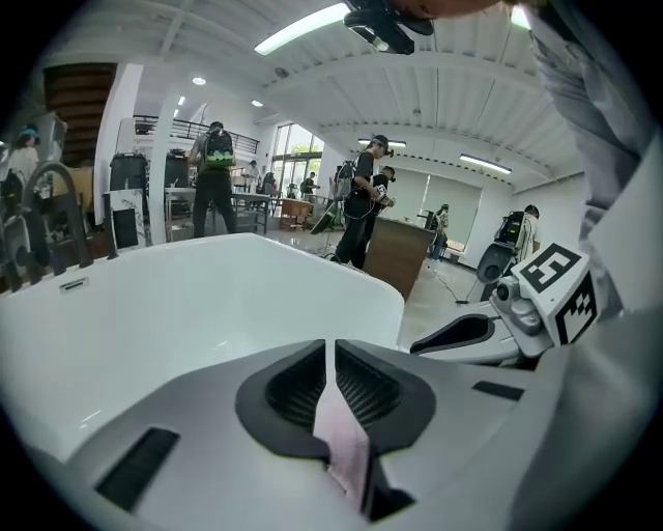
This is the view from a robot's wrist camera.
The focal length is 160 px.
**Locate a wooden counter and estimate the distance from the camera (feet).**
[398, 255], 4.0 feet

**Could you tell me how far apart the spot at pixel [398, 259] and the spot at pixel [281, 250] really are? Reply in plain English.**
Measured point to point, the spot at pixel [398, 259] and the spot at pixel [281, 250] are 3.1 feet apart.

